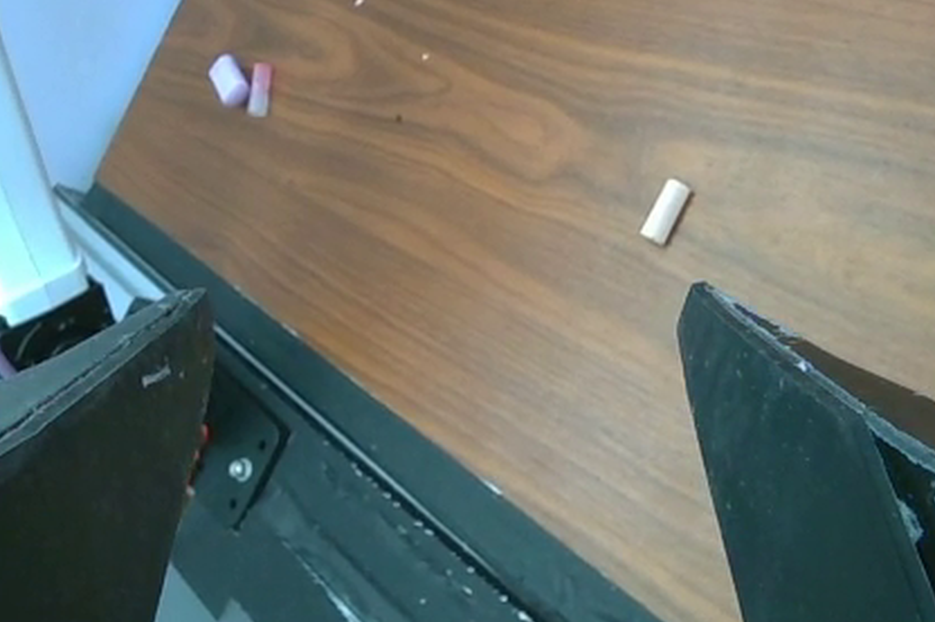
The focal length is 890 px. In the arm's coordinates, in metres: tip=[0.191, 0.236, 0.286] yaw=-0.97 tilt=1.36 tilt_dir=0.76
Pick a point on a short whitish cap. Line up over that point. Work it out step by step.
Short whitish cap: at (668, 212)
Where the gripper would land: (857, 475)
Offset right in the picture ≈ -0.059 m
Offset up in the picture ≈ 0.124 m
Picture right, in the arm's axes = (cos(yaw), sin(yaw)) = (cos(-0.97), sin(-0.97)) = (0.565, -0.825)
Picture up, in the arm's axes = (-sin(yaw), cos(yaw)) = (0.825, 0.565)
Move = offset right × picture right + offset up × picture up = -0.059 × (0.565, -0.825) + 0.124 × (0.825, 0.565) = (0.069, 0.119) m
Target = tip + move = (0.191, 0.236) + (0.069, 0.119) = (0.260, 0.355) m
Distance to move = √(0.069² + 0.119²) = 0.138 m
Lined up before the move (within 0.02 m)? 0.138 ≥ 0.02, so no
